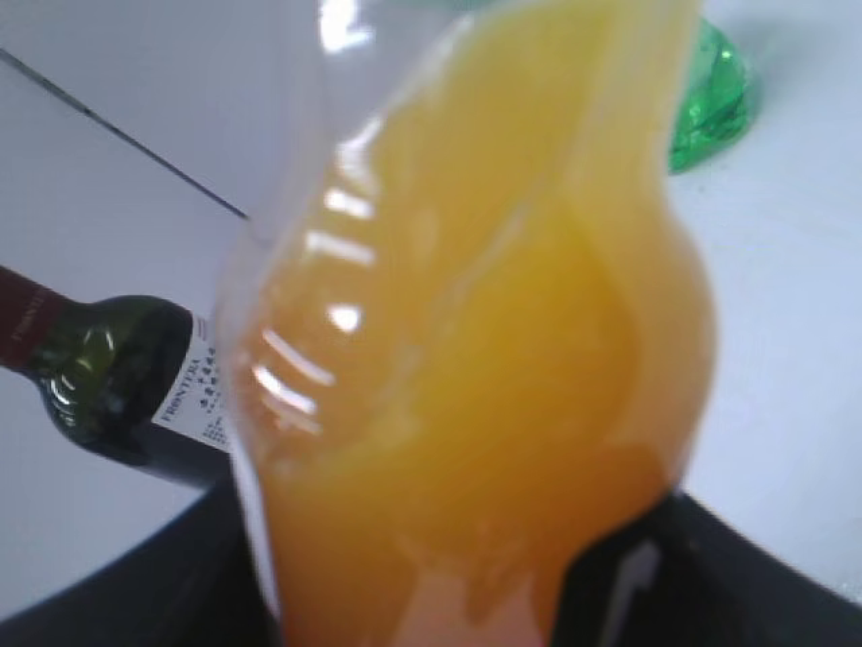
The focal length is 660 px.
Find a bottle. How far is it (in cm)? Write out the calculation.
Location: (121, 367)
Edges: (97, 453), (129, 297)
Size in pixels = √((129 − 97)² + (453 − 297)²) = 159 px
Physical size ≈ 5.5 cm
Distance from the camera = focal length × physical size ÷ size in pixels = 660 × 5.5 ÷ 159 = 22.8 cm
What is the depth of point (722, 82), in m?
0.265
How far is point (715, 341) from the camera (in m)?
0.235
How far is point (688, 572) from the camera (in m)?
0.075
